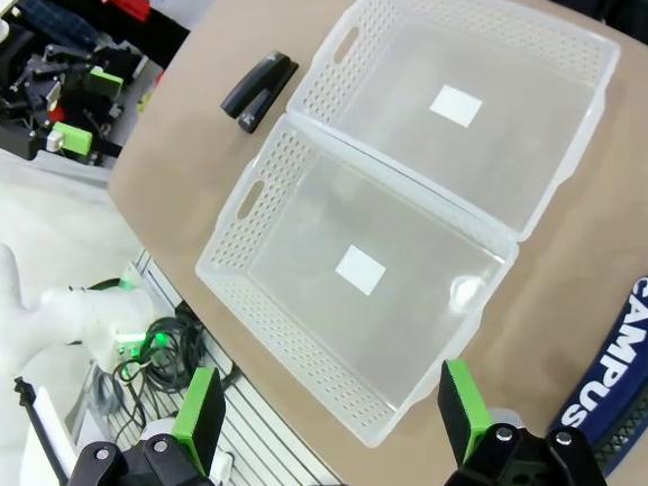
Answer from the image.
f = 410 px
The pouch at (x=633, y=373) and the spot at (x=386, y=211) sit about 11.5 inches from each other.
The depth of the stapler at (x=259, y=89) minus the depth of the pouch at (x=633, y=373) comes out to 11.6 inches.
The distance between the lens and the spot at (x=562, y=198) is 13.5 inches.
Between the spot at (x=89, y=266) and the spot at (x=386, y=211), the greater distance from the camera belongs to the spot at (x=89, y=266).
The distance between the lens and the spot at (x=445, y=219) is 15.2 inches.
